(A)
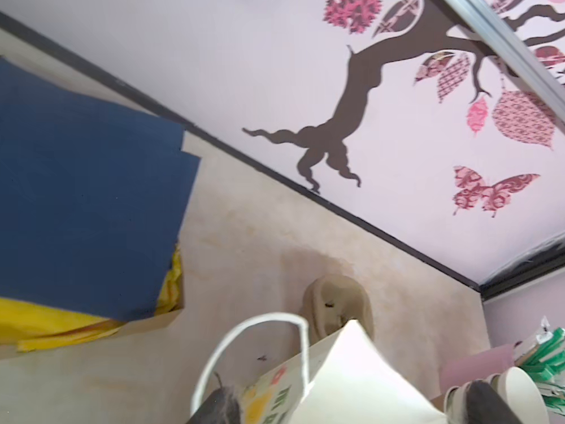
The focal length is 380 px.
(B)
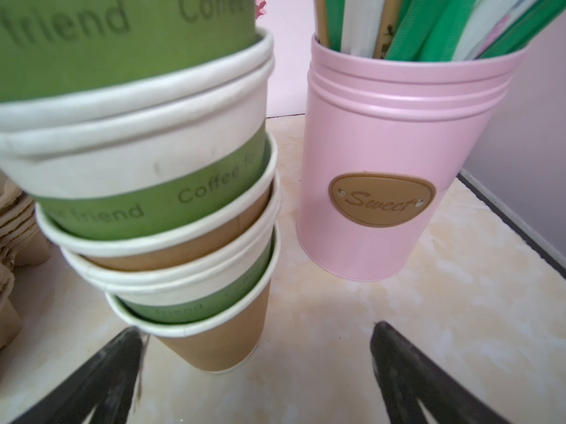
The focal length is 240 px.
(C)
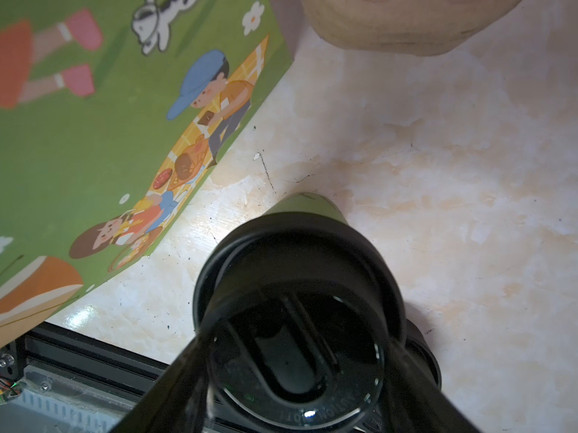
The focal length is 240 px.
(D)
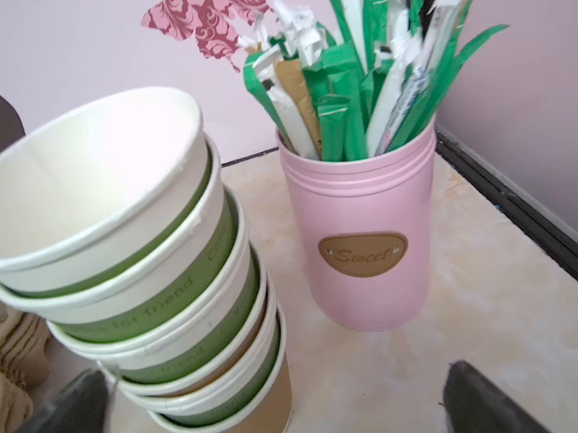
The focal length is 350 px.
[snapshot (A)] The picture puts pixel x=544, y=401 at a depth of 528 millimetres.
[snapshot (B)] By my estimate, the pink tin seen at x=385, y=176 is 136 millimetres from the camera.
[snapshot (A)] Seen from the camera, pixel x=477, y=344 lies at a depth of 803 millimetres.
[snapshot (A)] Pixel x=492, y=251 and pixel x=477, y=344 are 213 millimetres apart.
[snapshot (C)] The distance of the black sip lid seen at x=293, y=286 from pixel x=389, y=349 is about 40 millimetres.
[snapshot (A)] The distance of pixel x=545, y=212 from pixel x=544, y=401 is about 391 millimetres.
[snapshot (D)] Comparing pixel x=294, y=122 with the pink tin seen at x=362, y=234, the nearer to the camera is pixel x=294, y=122.
